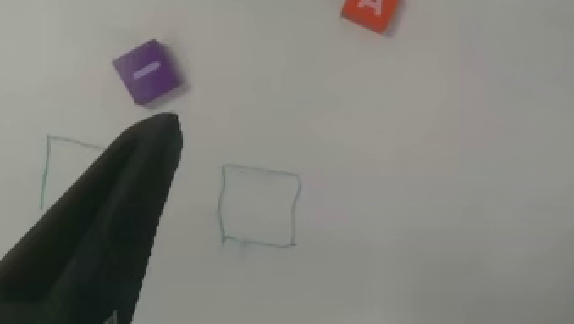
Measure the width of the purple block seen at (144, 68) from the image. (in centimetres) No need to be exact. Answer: I'd put it at 3 centimetres.
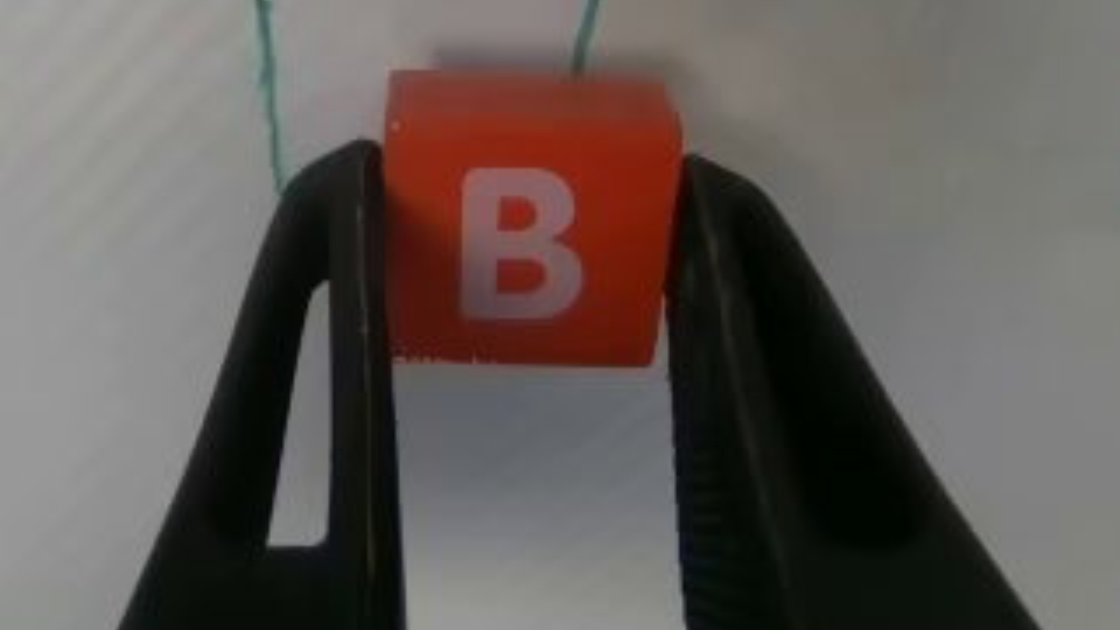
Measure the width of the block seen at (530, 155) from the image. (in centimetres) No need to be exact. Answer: I'd put it at 3 centimetres.
